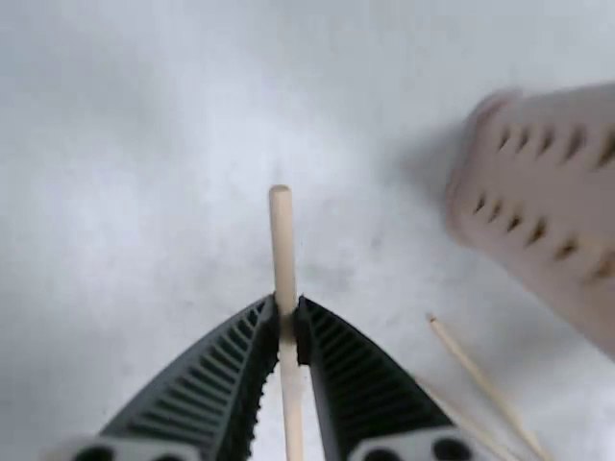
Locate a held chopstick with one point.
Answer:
[280,250]

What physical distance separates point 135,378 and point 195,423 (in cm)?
16.1

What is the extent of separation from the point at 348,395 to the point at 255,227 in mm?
117

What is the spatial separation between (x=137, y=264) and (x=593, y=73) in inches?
8.45

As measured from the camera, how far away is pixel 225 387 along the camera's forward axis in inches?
3.62

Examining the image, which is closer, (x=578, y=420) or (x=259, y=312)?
(x=259, y=312)

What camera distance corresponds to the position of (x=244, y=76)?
0.177m

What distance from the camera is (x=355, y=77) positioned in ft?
0.583

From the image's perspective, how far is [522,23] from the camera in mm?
172

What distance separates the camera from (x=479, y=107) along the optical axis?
0.599ft

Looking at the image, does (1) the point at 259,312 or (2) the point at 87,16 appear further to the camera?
(2) the point at 87,16

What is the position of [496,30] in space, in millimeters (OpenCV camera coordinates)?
(78, -77, 173)

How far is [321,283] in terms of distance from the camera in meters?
0.209

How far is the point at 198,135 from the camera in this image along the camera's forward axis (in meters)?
0.185

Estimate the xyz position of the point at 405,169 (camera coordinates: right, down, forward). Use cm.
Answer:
(4.7, -2.4, 19.1)

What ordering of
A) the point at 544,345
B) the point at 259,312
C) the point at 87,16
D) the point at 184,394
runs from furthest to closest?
the point at 544,345
the point at 87,16
the point at 259,312
the point at 184,394

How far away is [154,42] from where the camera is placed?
173 millimetres

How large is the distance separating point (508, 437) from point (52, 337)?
24.7cm
